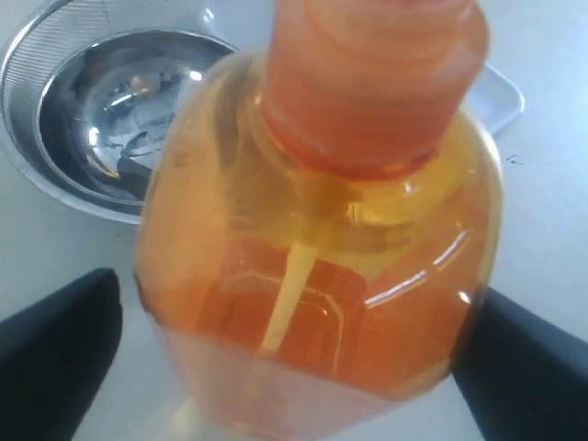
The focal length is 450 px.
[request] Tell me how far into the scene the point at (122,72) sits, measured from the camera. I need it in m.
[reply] 0.310 m
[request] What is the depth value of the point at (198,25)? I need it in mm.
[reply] 370 mm
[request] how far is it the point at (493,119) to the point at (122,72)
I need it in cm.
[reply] 29.6 cm
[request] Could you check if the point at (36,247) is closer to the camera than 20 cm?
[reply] No
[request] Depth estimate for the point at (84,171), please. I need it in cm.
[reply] 25.8 cm
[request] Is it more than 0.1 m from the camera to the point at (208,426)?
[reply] Yes
